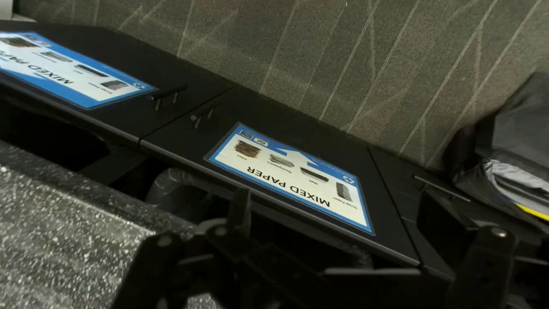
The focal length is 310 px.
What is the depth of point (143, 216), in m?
0.298
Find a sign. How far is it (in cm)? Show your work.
Location: (258, 158)
Opposite edges: (222, 141), (365, 205)
Size in pixels = √((365 - 222)² + (205 - 141)²) = 157 px
Physical size ≈ 28.2 cm
Distance = focal length · physical size / size in pixels = 310 · 28.2 / 157 = 55.7 cm
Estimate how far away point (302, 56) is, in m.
1.035
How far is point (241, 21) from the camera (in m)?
1.019
